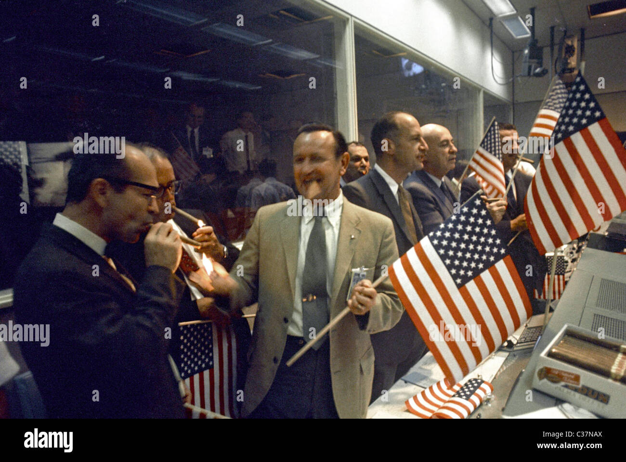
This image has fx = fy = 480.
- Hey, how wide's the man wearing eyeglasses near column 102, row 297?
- 1.3 feet
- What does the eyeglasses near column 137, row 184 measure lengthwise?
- 0.6 feet
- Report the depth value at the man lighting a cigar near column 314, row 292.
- 5.3 feet
